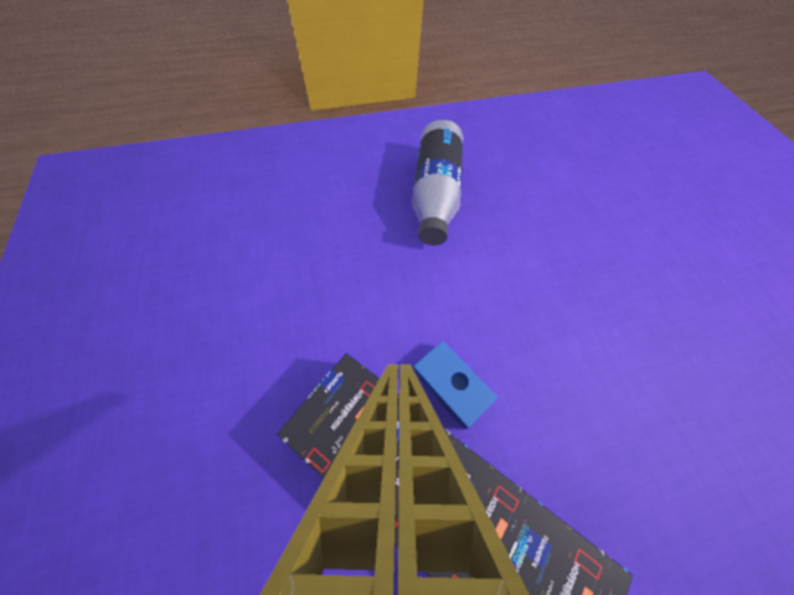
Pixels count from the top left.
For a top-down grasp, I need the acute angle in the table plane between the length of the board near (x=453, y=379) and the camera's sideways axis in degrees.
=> 49
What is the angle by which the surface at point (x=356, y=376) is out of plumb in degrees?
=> 90
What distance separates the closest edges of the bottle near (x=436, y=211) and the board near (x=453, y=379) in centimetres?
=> 10.6
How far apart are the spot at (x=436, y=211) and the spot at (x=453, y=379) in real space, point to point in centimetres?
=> 16.4
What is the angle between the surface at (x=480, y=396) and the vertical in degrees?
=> 90
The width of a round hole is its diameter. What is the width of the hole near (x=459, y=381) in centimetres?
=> 1.5
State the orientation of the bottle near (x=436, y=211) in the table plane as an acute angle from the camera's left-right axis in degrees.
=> 83
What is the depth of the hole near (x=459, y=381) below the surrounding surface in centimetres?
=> 1.5
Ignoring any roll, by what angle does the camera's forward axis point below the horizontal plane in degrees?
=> 63
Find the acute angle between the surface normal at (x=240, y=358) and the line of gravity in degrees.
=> 0
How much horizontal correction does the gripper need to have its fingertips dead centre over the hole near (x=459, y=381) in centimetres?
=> 6.3
